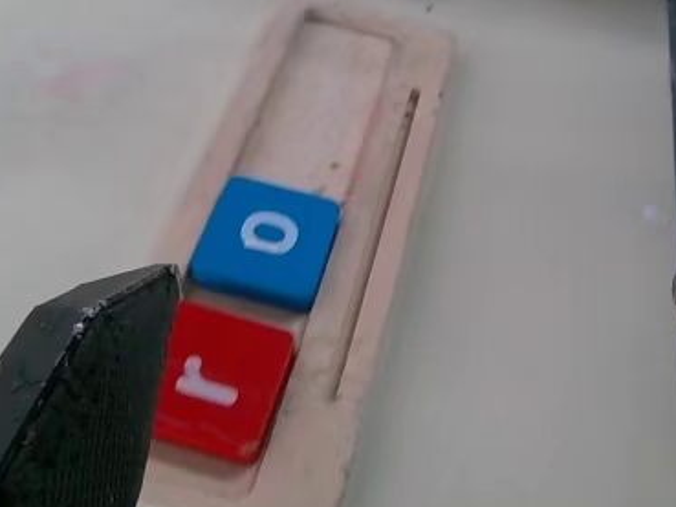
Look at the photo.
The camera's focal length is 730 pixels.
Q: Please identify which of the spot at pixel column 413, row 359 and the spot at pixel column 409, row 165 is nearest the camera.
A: spot at pixel column 413, row 359
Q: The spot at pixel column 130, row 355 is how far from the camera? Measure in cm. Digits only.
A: 8.5
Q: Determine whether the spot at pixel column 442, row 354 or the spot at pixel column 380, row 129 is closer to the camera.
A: spot at pixel column 442, row 354
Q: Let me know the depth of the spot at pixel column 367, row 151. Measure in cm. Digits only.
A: 20.3
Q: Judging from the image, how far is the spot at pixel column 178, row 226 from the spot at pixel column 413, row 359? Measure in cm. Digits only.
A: 6.7
